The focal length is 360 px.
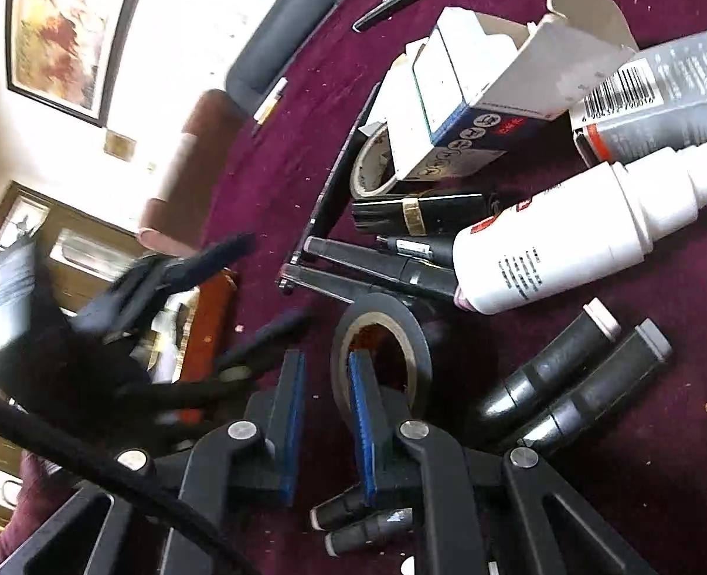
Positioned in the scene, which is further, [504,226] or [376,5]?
[376,5]

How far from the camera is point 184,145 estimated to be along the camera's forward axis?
151.9cm

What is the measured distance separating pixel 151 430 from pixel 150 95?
2.335 metres

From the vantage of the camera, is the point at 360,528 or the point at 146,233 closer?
the point at 360,528

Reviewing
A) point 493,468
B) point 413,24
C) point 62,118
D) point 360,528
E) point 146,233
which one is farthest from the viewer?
point 62,118

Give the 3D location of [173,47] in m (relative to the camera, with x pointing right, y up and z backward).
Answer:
(-0.950, 1.298, -1.465)

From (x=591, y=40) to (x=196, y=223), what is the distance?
1.636 meters

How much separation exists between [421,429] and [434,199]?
90mm

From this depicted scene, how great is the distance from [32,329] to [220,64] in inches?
78.97

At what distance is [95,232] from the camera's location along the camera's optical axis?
2.831 meters

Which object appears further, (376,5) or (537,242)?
(376,5)

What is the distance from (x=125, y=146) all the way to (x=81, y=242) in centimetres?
124.5

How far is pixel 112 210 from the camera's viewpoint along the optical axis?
2.870 m

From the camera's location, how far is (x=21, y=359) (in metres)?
0.099

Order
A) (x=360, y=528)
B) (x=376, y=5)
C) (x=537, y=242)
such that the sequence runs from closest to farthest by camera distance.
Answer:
(x=537, y=242), (x=360, y=528), (x=376, y=5)

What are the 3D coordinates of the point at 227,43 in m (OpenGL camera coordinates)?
(-0.628, 1.261, -1.481)

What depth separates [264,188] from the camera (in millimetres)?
436

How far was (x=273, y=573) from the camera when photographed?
6.43 inches

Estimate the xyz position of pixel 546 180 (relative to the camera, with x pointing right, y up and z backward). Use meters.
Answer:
(0.074, 0.039, -0.119)

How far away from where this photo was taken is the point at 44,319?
0.130m

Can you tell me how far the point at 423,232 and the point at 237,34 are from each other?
6.196 feet

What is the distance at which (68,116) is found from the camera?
70.60 inches

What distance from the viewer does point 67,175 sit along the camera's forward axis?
2381mm
